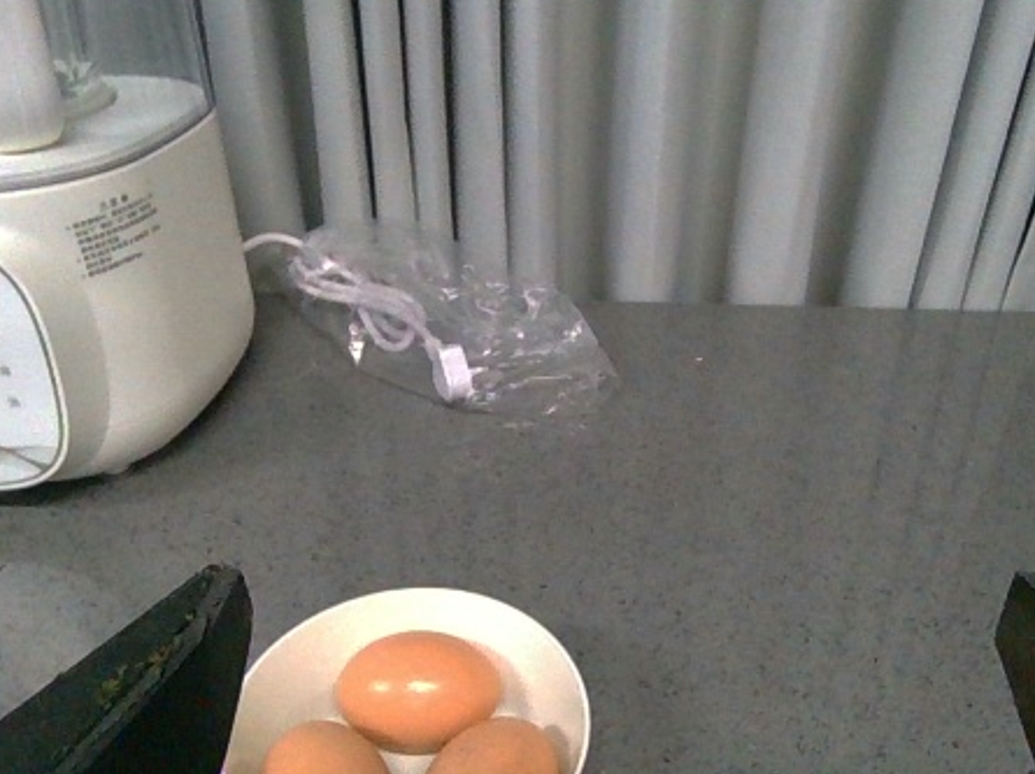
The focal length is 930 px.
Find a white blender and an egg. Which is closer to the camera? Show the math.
White blender: at (24, 301), depth: about 39.2 cm
Egg: at (417, 689), depth: about 31.5 cm
Depths: 31.5 < 39.2
Closer: egg
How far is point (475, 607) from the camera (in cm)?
34.6
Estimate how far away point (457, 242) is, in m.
0.671
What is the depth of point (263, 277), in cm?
67.8
